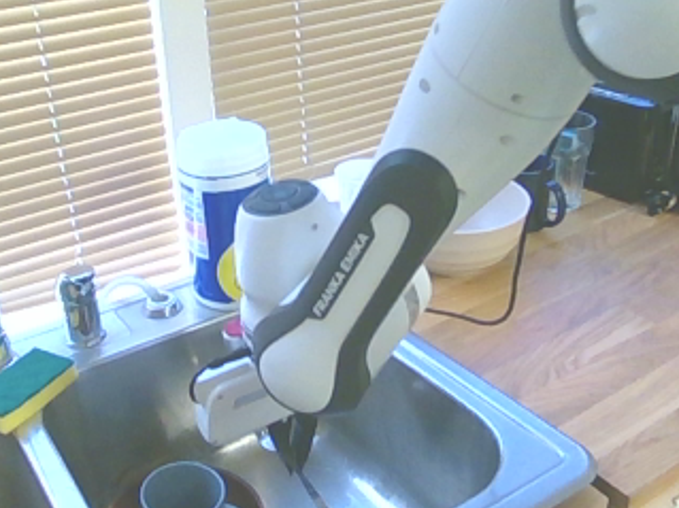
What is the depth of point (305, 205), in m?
0.717
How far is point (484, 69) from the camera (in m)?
0.512
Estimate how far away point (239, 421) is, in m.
0.816
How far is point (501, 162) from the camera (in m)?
0.544
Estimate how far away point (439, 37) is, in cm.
53.7
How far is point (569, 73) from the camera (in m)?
0.503
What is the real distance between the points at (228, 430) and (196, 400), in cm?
4.7
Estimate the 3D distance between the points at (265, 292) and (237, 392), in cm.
12.0
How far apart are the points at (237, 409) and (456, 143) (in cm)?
39.2
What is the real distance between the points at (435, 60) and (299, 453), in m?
0.513
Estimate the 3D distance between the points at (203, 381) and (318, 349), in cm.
20.6
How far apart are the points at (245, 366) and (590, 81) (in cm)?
43.4
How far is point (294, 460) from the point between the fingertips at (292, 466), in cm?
2.6
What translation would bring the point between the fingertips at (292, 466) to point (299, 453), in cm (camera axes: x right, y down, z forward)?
0.6, -2.1, -2.3
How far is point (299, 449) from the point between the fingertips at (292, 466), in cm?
3.8
